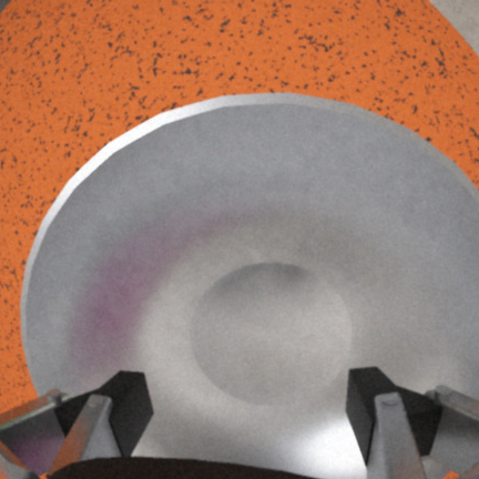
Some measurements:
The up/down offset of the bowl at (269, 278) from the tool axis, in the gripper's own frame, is 2.5 cm up.
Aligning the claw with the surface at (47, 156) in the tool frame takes 11.1 cm to the left and 9.0 cm up.
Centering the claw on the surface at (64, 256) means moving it 6.7 cm to the left and 4.2 cm up.
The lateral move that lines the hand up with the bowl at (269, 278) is 0.8 cm to the right.
